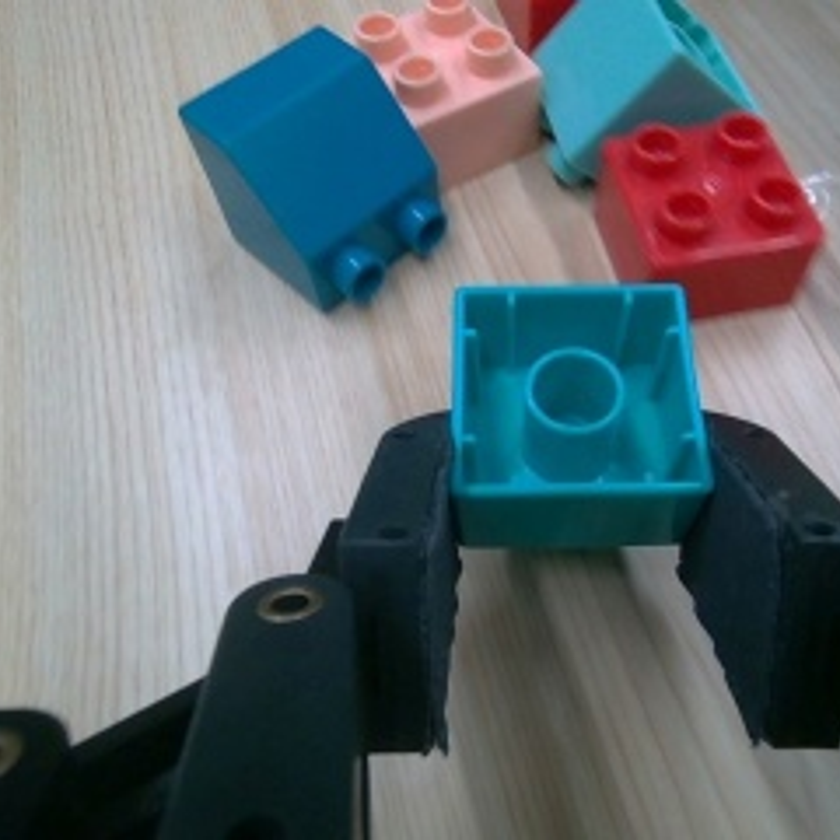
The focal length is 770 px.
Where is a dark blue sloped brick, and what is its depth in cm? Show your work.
Pixel: (316, 162)
Edges: (256, 65), (380, 277)
Apparent size = sqrt((380 - 256)^2 + (277 - 65)^2) = 246 px
Physical size: about 4.1 cm
Distance from the camera = focal length * physical size / apparent size = 770 * 4.1 / 246 = 12.8 cm
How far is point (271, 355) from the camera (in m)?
0.141
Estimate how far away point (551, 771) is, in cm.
10.7
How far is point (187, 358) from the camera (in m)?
0.140
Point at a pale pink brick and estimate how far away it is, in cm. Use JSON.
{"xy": [453, 82], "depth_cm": 14.7}
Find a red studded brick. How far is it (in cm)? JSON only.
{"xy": [712, 208], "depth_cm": 12.8}
